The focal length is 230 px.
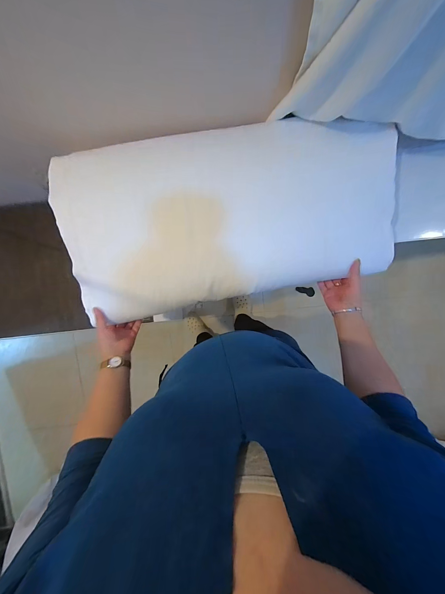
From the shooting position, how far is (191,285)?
52.2cm

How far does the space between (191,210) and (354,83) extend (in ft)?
1.11

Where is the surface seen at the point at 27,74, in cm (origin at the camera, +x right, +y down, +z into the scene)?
(-65.9, -75.0, 75.9)

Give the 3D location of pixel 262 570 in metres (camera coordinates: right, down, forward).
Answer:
(0.023, 0.162, 0.137)

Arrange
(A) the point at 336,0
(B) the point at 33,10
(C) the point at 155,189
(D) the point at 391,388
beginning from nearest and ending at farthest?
(A) the point at 336,0 → (D) the point at 391,388 → (C) the point at 155,189 → (B) the point at 33,10

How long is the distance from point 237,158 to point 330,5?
27.7 cm

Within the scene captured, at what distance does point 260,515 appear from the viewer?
157mm

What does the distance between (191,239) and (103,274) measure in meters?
0.22

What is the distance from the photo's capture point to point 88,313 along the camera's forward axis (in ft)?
1.88

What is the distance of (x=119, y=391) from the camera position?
0.47 m

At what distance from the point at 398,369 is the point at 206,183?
6.380 ft

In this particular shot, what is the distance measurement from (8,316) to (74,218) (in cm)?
78.7

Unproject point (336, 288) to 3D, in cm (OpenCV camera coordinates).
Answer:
(29.4, -2.4, 59.8)

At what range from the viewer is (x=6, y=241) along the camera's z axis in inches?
34.67

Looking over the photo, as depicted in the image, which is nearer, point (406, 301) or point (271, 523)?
point (271, 523)

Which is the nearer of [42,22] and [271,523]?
[271,523]

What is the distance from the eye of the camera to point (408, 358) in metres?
1.68

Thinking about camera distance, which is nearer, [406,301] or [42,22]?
[42,22]

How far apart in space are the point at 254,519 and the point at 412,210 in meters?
1.73

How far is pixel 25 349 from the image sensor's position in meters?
1.51

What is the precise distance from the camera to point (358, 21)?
274 mm

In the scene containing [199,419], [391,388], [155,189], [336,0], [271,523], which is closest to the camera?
[271,523]

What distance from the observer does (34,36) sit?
757 mm
